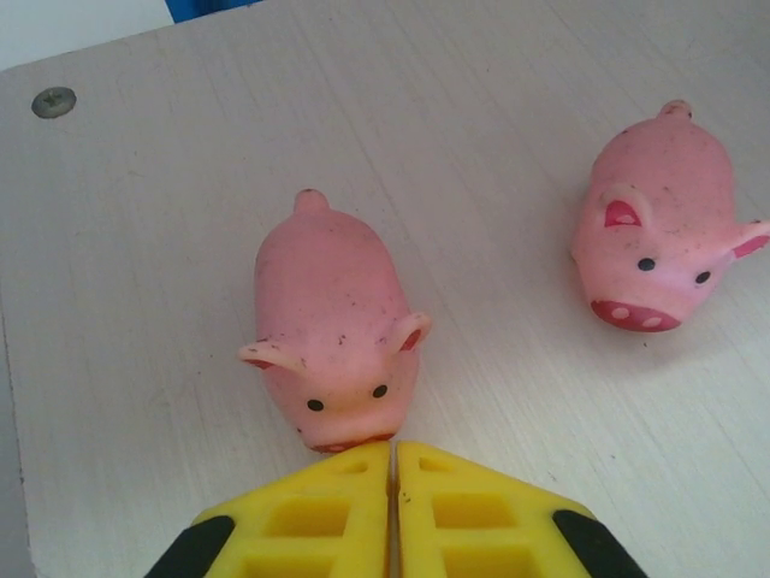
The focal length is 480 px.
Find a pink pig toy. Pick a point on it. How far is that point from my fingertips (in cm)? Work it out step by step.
Where the fingertips would meet: at (393, 464), depth: about 9.4 cm
Pink pig toy: at (658, 235), depth: about 9.0 cm
Forward = object depth - fingertip depth = 9.0 - 9.4 = -0.4 cm
Right of the fingertips: about 5.1 cm
Down from the fingertips: about -4.5 cm
Straight-line distance = sqrt(forward^2 + right^2 + down^2) = sqrt((-0.4)^2 + 5.1^2 + (-4.5)^2) = 6.8 cm
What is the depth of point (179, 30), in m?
0.14
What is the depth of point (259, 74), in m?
0.14
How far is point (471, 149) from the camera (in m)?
0.13
